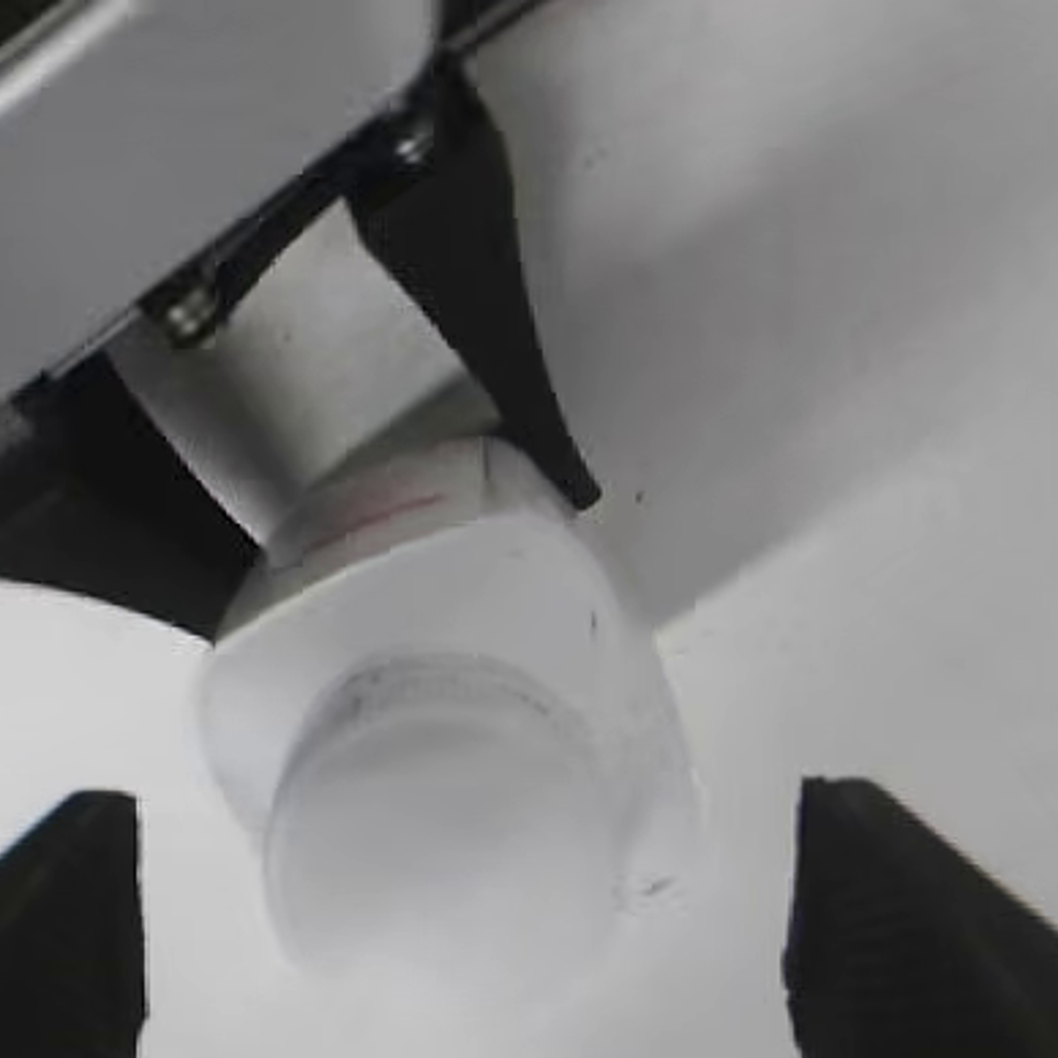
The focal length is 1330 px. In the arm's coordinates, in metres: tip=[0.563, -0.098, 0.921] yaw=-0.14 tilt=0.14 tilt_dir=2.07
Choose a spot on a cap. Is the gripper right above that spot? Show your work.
Cap: at (437, 816)
Spot straight below the gripper: (486, 752)
Offset right in the image ~ -0.005 m
Offset up in the image ~ -0.008 m
Image right, in the arm's axes = (cos(yaw), sin(yaw)) = (cos(-0.14), sin(-0.14)) = (0.990, -0.140)
Image up, in the arm's axes = (-sin(yaw), cos(yaw)) = (0.140, 0.990)
Move = offset right * image right + offset up * image up = -0.005 * (0.990, -0.140) + (-0.008) * (0.140, 0.990) = (-0.006, -0.007) m
Goal = tip + move = (0.563, -0.098) + (-0.006, -0.007) = (0.557, -0.105) m
Distance to move = sqrt((-0.006)**2 + (-0.007)**2) = 0.009 m
Lined up (within 0.02 m)? 0.009 < 0.02, so yes
